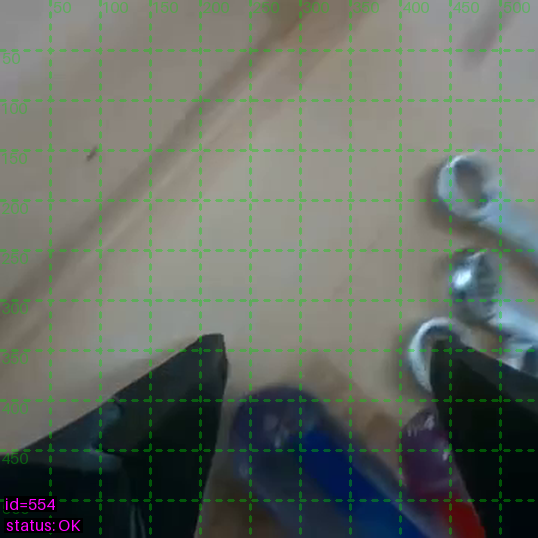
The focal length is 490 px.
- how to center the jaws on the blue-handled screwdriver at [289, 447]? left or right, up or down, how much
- 0.4 inches left; 0.5 inches down
